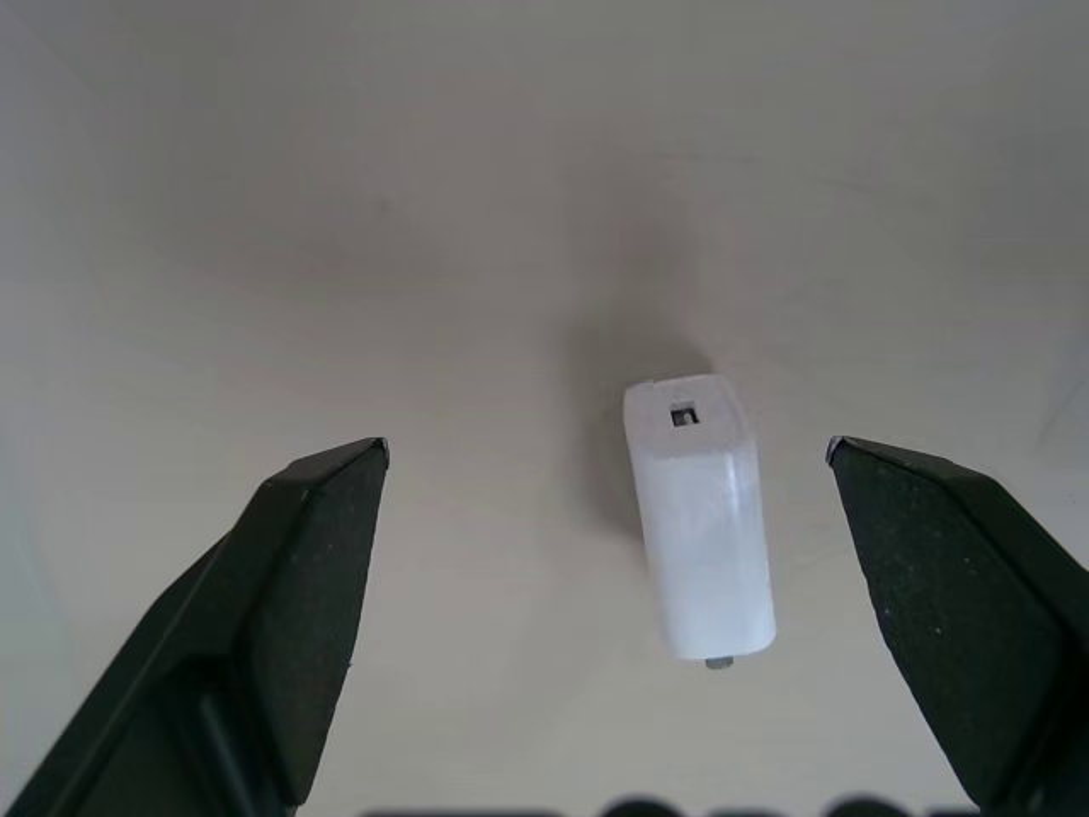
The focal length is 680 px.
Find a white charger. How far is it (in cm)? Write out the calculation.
Pixel: (689, 434)
Edges: (643, 532), (760, 511)
Size in the image = √((760 - 643)² + (532 - 511)²) = 119 px
Actual size ≈ 2.2 cm
Distance = focal length × actual size / size in the image = 680 × 2.2 / 119 = 12.6 cm
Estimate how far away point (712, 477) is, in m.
0.119
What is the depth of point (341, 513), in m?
0.082
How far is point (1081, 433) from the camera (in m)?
0.141
